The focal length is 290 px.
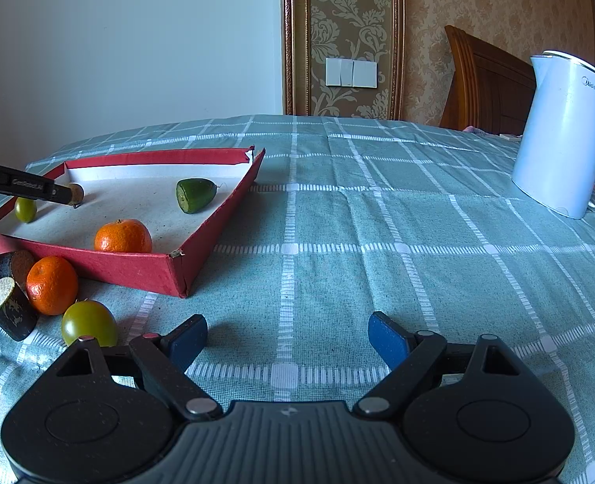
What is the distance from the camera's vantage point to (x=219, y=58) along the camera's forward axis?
735 millimetres

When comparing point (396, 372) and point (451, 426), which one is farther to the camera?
point (396, 372)

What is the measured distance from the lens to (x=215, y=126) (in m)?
0.55

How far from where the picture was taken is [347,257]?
0.697 ft

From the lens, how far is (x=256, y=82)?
806 mm

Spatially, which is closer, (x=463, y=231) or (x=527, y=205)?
(x=463, y=231)

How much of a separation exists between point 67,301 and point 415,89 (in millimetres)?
1142

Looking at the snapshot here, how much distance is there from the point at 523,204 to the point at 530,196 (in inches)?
2.01

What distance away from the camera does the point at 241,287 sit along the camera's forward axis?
0.611ft

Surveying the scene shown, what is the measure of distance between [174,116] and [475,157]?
2.681 ft

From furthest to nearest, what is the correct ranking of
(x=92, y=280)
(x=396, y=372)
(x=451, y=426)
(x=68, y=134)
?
(x=68, y=134), (x=92, y=280), (x=396, y=372), (x=451, y=426)

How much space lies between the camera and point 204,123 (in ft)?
1.90

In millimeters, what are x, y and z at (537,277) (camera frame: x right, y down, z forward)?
(210, 29, 192)

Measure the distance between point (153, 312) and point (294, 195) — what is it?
0.590 feet

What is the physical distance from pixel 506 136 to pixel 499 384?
131.5cm

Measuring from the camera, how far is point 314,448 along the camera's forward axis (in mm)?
43

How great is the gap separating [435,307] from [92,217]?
1.075ft

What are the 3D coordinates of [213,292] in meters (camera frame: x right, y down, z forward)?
(-0.054, 0.032, 0.182)

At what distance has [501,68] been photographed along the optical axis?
859 millimetres

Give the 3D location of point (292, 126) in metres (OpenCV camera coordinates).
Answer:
(-0.008, -0.220, 0.531)

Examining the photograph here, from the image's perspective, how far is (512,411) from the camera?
44 millimetres

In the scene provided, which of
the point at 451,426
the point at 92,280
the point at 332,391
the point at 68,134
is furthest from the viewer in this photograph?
the point at 68,134

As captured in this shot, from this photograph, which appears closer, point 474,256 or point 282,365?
point 282,365
